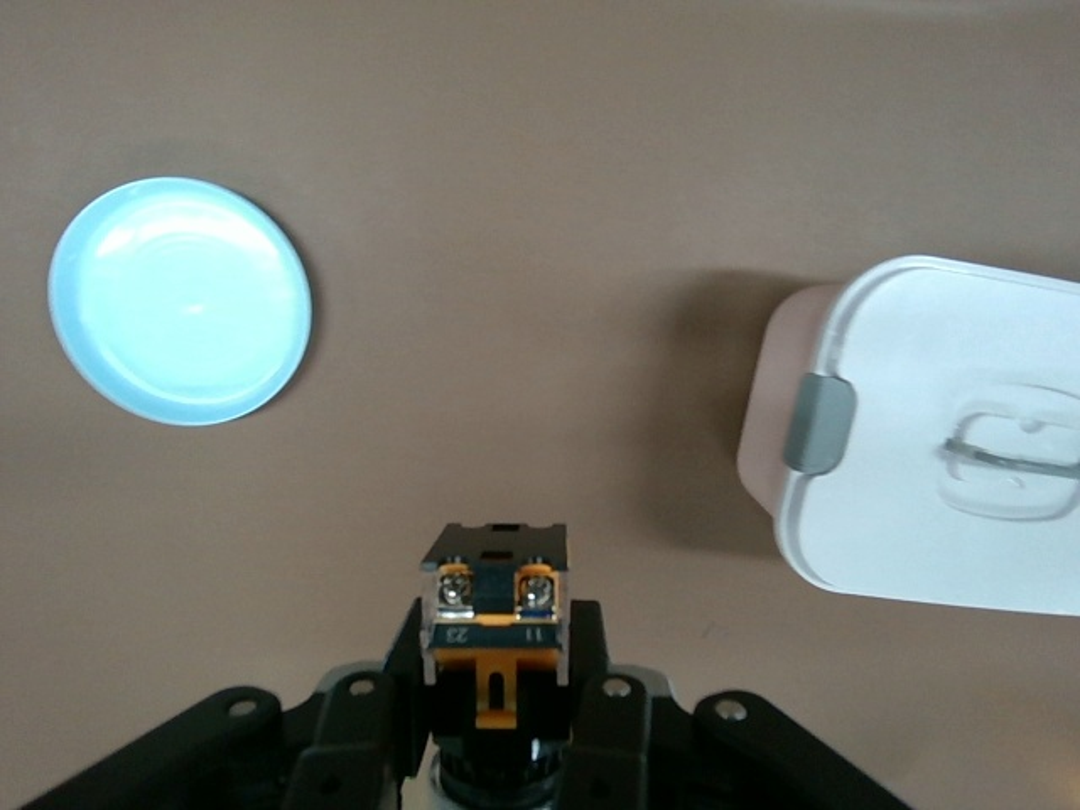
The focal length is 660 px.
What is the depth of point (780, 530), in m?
0.45
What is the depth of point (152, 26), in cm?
46.6
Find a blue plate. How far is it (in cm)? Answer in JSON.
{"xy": [178, 286], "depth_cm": 50.2}
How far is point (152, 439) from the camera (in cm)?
52.9
